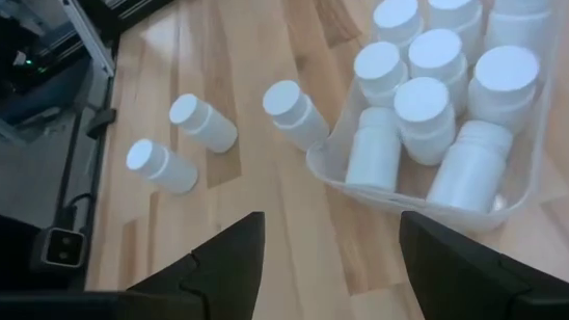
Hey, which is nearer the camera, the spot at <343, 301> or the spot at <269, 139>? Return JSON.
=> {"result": "spot at <343, 301>"}
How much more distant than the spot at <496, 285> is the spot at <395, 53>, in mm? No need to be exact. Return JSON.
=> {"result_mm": 193}
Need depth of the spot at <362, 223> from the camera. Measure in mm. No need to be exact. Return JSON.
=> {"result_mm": 285}
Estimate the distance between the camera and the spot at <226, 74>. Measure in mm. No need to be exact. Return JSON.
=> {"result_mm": 455}
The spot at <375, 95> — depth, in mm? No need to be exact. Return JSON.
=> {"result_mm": 270}
